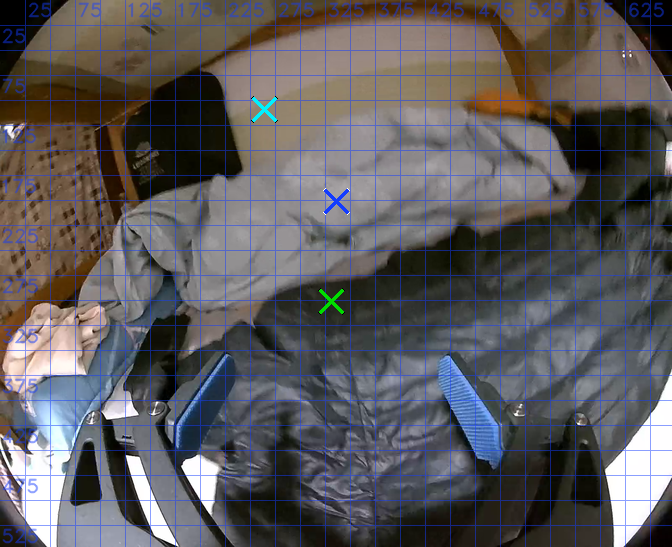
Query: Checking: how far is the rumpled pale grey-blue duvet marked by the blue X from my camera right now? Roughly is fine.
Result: 0.50 meters
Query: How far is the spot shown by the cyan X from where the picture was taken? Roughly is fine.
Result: 0.85 meters
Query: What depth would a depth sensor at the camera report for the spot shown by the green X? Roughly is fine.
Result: 0.31 meters
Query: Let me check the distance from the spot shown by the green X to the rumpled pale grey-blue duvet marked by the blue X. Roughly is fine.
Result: 0.26 meters
